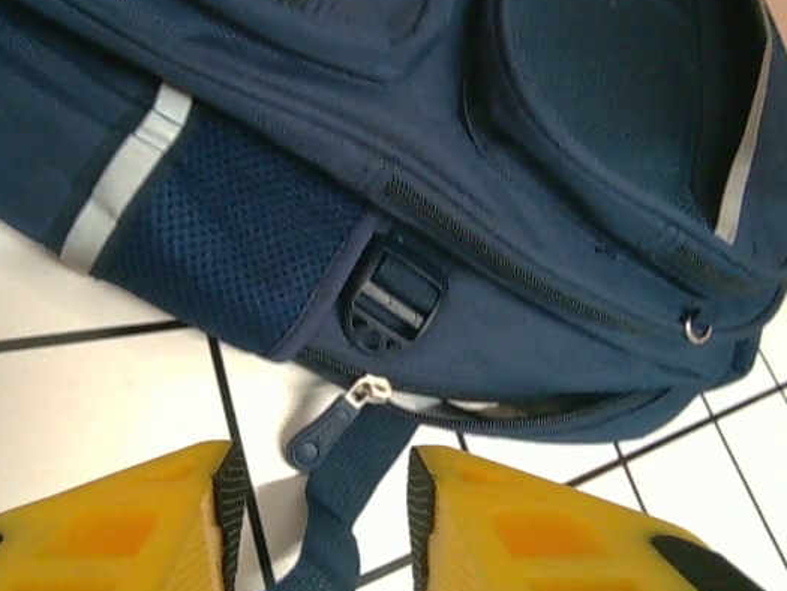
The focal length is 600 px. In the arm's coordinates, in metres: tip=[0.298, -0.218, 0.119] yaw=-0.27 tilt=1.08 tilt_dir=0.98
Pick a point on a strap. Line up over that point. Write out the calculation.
Strap: at (342, 486)
Where the gripper would land: (137, 533)
Error right in the picture ≈ 0.069 m
Error up in the picture ≈ 0.018 m
Picture right, in the arm's axes = (cos(yaw), sin(yaw)) = (cos(-0.27), sin(-0.27)) = (0.964, -0.267)
Picture up, in the arm's axes = (-sin(yaw), cos(yaw)) = (0.267, 0.964)
Move = error right * picture right + error up * picture up = 0.069 * (0.964, -0.267) + 0.018 * (0.267, 0.964) = (0.071, -0.001) m
Target = tip + move = (0.298, -0.218) + (0.071, -0.001) = (0.369, -0.219) m
Distance to move = sqrt(0.071^2 + (-0.001)^2) = 0.071 m
Lined up already (within 0.02 m)? 0.071 >= 0.02, so no
